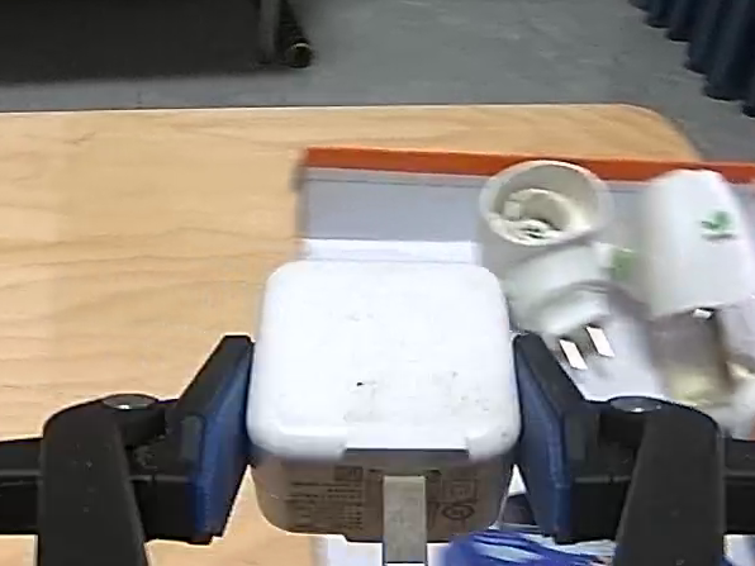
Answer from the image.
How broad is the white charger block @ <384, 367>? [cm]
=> 3.7 cm
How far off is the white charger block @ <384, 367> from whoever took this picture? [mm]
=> 130 mm
